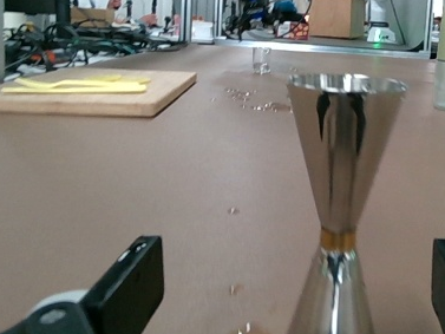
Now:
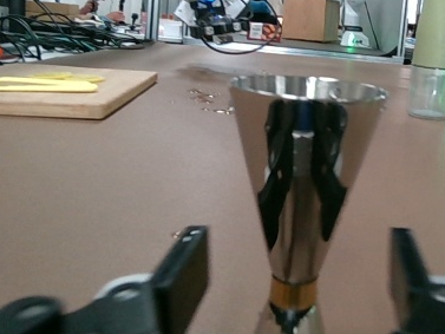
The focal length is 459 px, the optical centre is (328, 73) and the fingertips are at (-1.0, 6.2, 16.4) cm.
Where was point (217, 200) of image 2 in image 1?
[263, 184]
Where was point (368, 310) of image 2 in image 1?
[399, 270]
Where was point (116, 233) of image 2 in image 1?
[181, 210]
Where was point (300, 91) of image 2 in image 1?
[339, 85]
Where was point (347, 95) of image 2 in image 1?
[376, 88]
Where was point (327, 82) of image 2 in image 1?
[359, 78]
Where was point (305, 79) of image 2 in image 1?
[342, 76]
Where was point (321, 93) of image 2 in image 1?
[355, 87]
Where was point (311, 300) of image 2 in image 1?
[351, 247]
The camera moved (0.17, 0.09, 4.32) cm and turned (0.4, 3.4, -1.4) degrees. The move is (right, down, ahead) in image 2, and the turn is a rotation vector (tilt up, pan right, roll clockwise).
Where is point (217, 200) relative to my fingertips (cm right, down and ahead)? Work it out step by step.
In image 1: (263, 184)
Lens distortion: small
With the camera's turn undone = (263, 184) rotated by (-0.4, -3.4, 1.4) degrees = (232, 187)
Parallax in x = 232 − 217 = 15 px
Pixels from centre = 232 − 328 = -96 px
Depth = (focal length × move right − pixels from centre × move ahead) ÷ parallax = (459 × 0.17 − (-96) × 4.32) ÷ 15 = (78.03 − (-414.72)) ÷ 15 = 492.75 ÷ 15 = 32.9 cm
Right of the camera = (x − centre x) × depth ÷ focal length = (217 − 328) × 32.9 ÷ 459 = -8.0 cm
Down from the camera = (y − centre y) × depth ÷ focal length = (200 − 73) × 32.9 ÷ 459 = 9.1 cm
Offset = (right, down, depth) − fingertips = (-8.0, 9.1, 32.9) − (-1.0, 6.2, 16.4) = (-7.0, 2.9, 16.5) cm
Between the fingers? no
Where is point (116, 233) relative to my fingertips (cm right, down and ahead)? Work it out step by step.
In image 1: (181, 210)
Lens distortion: small
With the camera's turn undone = (181, 210) rotated by (-0.4, -3.4, 1.4) degrees = (147, 212)
Parallax in x = 147 − 116 = 31 px
Pixels from centre = 147 − 328 = -181 px
Depth = (focal length × move right − pixels from centre × move ahead) ÷ parallax = (459 × 0.17 − (-181) × 4.32) ÷ 31 = (78.03 − (-781.92)) ÷ 31 = 859.95 ÷ 31 = 27.7 cm
Right of the camera = (x − centre x) × depth ÷ focal length = (116 − 328) × 27.7 ÷ 459 = -12.8 cm
Down from the camera = (y − centre y) × depth ÷ focal length = (233 − 73) × 27.7 ÷ 459 = 9.7 cm
Offset = (right, down, depth) − fingertips = (-12.8, 9.7, 27.7) − (-1.0, 6.2, 16.4) = (-11.8, 3.5, 11.3) cm
Between the fingers? no
